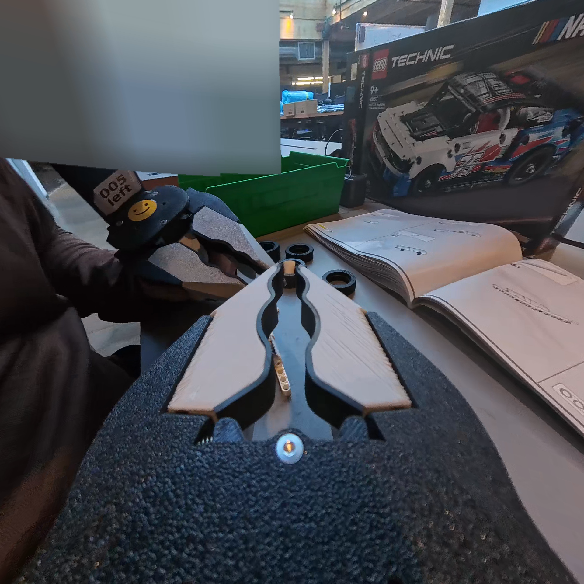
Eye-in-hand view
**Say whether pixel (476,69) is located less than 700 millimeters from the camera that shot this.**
Yep

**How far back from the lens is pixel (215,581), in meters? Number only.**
0.036

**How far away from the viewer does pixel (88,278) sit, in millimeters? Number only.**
287

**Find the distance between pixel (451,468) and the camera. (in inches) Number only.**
2.1

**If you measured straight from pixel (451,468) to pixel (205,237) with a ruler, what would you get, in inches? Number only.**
7.6

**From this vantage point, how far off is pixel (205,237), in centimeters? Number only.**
19.3

